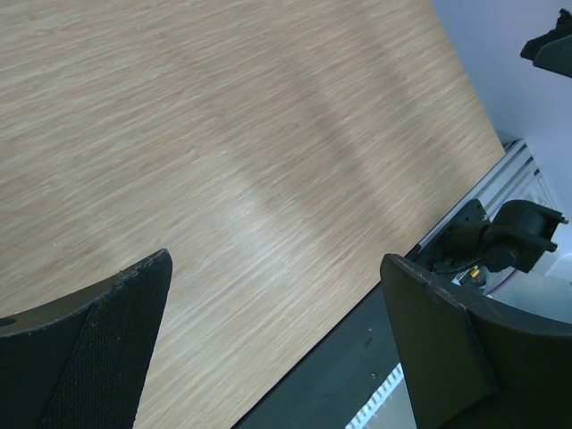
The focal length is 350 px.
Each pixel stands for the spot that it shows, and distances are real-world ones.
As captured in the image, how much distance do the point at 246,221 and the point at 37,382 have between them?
35.6 centimetres

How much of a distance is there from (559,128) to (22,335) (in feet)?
2.685

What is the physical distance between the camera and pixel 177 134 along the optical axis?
1.304ft

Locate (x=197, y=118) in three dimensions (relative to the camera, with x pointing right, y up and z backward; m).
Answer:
(-0.105, 0.115, -0.410)

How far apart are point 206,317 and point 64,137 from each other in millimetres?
236

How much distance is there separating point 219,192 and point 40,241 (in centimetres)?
18.2

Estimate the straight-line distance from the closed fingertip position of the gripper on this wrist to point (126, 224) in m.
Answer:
0.269

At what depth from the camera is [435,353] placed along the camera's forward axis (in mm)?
100

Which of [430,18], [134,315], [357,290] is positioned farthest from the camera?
[430,18]

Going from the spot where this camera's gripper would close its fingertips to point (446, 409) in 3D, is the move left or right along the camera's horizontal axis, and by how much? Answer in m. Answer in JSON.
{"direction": "right", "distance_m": 0.046}

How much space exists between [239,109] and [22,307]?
307mm

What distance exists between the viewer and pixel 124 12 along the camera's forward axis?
387mm

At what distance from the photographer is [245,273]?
0.414 m

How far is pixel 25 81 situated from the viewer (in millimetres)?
338

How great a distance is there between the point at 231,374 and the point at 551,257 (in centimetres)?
40.1

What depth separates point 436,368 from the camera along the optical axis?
0.099 meters

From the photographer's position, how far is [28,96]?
0.338 meters

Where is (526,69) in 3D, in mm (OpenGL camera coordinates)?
(428, 263, -619)

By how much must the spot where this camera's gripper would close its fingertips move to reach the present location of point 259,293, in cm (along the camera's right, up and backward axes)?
(-2.9, -7.4, -26.9)

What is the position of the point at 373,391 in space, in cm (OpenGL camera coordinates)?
(11.6, -23.5, -46.7)

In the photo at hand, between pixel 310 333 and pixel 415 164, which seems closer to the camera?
pixel 310 333

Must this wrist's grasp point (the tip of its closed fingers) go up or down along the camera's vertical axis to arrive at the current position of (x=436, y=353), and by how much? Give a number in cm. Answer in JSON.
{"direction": "down", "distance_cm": 2.1}

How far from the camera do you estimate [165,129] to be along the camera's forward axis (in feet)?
1.287

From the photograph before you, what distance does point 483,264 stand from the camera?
494mm

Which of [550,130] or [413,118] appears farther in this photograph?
[550,130]

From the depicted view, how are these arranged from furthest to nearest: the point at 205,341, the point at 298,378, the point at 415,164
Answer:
the point at 415,164 > the point at 298,378 > the point at 205,341

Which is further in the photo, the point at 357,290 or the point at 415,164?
the point at 415,164
